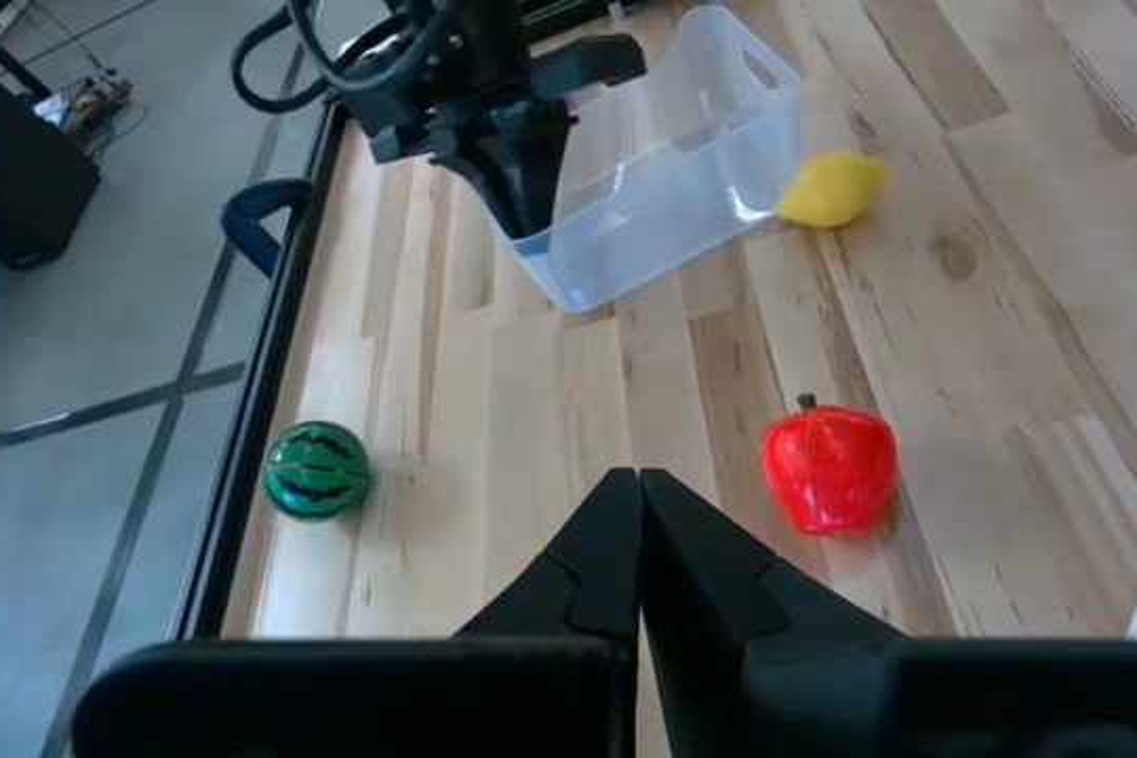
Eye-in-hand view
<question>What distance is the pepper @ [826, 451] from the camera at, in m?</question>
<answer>0.298 m from the camera.</answer>
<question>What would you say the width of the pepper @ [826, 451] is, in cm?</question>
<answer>Best guess: 5.7 cm.</answer>
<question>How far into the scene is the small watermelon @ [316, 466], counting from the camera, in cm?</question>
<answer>I'd estimate 40.2 cm.</answer>
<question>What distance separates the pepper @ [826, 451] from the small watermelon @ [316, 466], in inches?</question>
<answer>roughly 11.2 in</answer>
